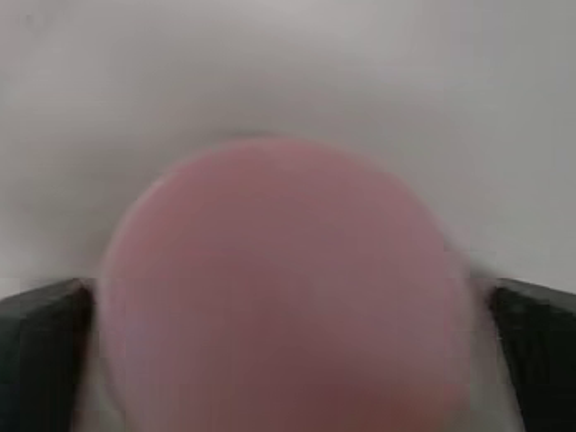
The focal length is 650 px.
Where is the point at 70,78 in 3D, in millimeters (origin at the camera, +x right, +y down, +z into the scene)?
(-39, -24, 114)

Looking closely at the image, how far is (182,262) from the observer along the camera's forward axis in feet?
0.27

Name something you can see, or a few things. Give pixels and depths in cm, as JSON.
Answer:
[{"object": "sponge", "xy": [282, 320], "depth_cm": 8.3}]

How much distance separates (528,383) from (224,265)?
4.4cm

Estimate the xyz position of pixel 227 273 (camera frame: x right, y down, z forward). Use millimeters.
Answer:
(-8, 7, 84)

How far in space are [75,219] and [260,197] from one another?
0.04m

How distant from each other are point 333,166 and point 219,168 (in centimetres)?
1.6

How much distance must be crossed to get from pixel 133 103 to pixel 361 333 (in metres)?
0.06

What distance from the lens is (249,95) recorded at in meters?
0.12

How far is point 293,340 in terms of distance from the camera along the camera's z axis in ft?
0.27

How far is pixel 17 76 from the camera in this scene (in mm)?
113

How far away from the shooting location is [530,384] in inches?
3.48

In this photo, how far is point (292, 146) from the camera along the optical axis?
91mm

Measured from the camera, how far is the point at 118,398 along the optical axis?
0.08 meters

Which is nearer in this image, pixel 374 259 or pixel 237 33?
pixel 374 259

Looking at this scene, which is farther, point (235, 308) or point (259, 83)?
point (259, 83)

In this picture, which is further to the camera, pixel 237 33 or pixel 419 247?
pixel 237 33

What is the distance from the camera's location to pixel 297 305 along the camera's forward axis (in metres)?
0.08
